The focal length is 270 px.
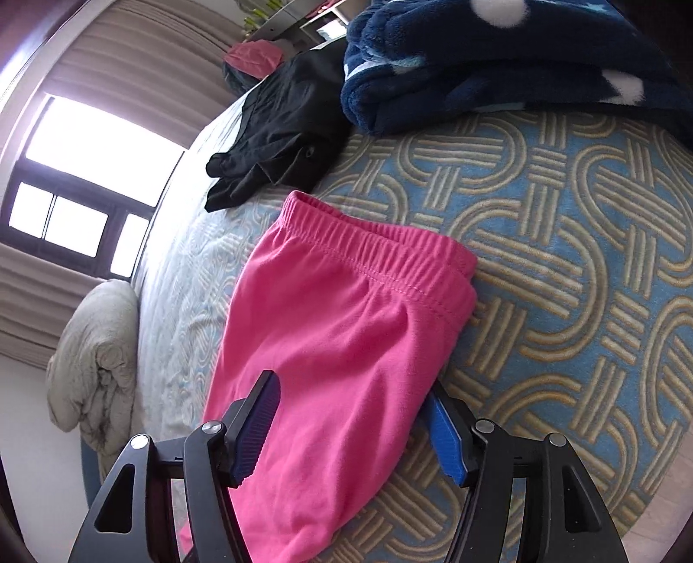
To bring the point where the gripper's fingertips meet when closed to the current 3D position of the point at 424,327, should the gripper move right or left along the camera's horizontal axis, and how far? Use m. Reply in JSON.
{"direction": "right", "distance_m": 0.028}

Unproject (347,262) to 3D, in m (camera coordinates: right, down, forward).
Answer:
(0.000, -0.020, 0.129)

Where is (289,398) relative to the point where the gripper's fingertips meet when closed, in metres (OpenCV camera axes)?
(-0.036, 0.020, 0.019)

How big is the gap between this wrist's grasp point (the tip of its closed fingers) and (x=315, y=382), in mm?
20

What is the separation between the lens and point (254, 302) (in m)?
0.17

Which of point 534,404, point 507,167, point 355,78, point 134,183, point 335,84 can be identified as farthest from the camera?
point 134,183

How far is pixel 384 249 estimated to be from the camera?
4.51 inches

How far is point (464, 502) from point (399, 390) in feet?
0.22

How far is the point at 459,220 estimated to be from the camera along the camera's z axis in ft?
0.41

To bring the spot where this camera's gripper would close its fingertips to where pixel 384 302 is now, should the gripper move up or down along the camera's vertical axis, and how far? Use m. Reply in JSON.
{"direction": "up", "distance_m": 0.037}

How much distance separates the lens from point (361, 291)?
0.12m

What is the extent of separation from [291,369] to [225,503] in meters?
0.10

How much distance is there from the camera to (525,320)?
0.10m

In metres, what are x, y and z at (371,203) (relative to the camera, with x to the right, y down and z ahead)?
(0.015, -0.066, 0.167)

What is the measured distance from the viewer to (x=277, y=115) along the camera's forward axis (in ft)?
0.79

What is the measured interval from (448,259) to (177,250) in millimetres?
610

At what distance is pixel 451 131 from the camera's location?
0.451 feet

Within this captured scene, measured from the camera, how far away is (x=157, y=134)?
148.4cm

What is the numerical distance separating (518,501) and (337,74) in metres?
0.34

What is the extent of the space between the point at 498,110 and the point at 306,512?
267 millimetres

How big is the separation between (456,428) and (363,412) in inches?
1.63

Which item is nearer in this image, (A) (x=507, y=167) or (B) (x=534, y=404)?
(B) (x=534, y=404)

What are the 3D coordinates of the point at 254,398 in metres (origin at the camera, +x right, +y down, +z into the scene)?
(-0.036, 0.036, 0.093)

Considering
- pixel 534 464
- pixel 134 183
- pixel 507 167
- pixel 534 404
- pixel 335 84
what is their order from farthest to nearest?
pixel 134 183 > pixel 335 84 > pixel 507 167 > pixel 534 404 > pixel 534 464

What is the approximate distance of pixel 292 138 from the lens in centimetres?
19.8
